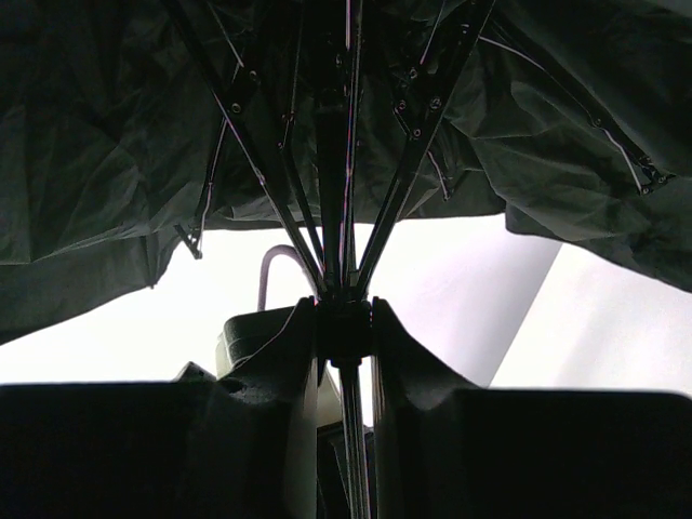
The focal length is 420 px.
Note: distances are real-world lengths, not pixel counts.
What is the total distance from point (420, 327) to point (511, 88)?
2.016 ft

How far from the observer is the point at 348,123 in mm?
130

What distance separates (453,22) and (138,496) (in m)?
0.149

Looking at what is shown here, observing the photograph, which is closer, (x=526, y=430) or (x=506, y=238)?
(x=526, y=430)

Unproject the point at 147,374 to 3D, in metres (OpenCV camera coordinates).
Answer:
(-0.361, 0.199, 0.744)

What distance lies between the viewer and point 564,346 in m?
0.600

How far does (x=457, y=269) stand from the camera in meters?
0.764

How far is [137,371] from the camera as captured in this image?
2.437ft

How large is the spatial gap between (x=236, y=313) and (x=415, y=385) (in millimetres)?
698

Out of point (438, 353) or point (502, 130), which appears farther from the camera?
point (438, 353)

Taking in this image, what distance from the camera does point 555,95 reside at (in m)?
0.171

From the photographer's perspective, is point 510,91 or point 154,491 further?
point 510,91

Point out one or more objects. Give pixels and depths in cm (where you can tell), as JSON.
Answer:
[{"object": "canopy", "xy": [108, 141]}, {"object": "black runner", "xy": [345, 336], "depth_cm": 13.1}, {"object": "ribs", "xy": [284, 178]}]

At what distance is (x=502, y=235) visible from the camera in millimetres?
771

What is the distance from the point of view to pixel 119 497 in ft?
0.100

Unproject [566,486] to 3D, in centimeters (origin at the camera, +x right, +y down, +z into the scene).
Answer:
(1.5, 1.6, 3.0)

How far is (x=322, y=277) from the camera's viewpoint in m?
0.136

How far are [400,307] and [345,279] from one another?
2.071 ft
